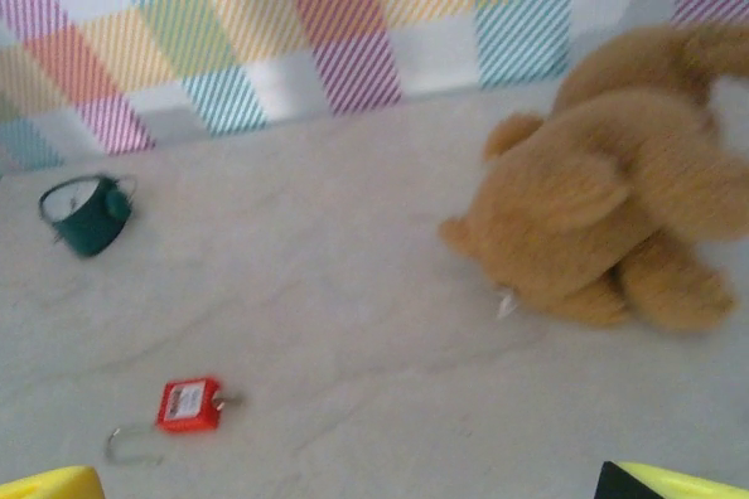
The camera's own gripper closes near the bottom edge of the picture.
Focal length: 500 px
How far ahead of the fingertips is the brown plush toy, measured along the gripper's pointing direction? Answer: 19.4 centimetres.
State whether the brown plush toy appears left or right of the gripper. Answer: Right.
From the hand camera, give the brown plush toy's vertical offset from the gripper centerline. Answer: Up by 0.7 centimetres.
